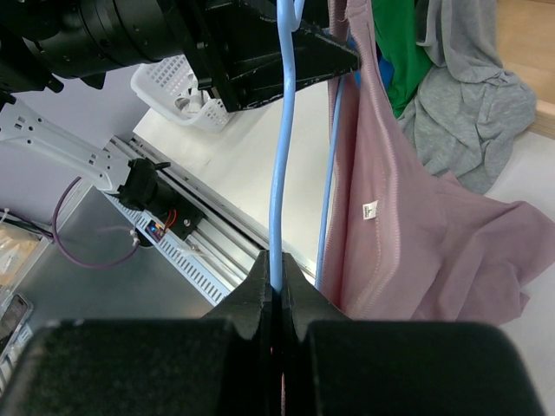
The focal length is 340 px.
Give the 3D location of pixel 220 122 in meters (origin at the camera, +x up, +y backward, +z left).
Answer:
(0.187, -0.713, 0.127)

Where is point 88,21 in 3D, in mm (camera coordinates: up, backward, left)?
(115, -202, 116)

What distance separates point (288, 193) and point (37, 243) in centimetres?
68.2

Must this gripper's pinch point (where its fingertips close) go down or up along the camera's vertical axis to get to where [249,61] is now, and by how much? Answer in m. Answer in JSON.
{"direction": "up", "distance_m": 0.110}

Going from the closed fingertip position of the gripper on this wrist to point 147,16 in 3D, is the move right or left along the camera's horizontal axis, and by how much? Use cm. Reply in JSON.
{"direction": "left", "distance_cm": 7.5}

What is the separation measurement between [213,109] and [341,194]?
510mm

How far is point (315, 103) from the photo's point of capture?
673mm

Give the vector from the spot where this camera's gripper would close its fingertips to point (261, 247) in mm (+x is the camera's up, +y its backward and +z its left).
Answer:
(-45, -465, 33)

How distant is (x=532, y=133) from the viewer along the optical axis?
49.9cm

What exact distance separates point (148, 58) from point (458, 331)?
242 mm

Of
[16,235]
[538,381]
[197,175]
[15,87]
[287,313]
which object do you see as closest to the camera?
[287,313]

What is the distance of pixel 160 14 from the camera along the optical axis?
191 mm

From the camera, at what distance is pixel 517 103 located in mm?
466

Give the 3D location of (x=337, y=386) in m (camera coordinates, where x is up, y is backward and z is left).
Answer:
(-0.015, -0.030, -0.005)

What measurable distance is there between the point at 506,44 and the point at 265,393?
693mm

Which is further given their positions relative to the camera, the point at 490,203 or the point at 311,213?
the point at 311,213

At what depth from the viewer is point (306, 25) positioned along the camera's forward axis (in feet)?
0.629

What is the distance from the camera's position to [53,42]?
0.702 ft

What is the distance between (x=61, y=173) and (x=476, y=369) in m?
0.990

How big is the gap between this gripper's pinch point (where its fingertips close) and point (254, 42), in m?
0.126

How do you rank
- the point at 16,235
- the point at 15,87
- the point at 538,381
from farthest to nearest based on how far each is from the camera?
the point at 16,235 > the point at 538,381 > the point at 15,87

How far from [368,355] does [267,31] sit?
19.5 centimetres

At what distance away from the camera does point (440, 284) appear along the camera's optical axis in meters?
0.427

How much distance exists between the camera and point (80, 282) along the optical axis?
76.4 cm

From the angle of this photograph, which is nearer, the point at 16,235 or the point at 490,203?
the point at 490,203

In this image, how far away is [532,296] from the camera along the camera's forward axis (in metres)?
0.435
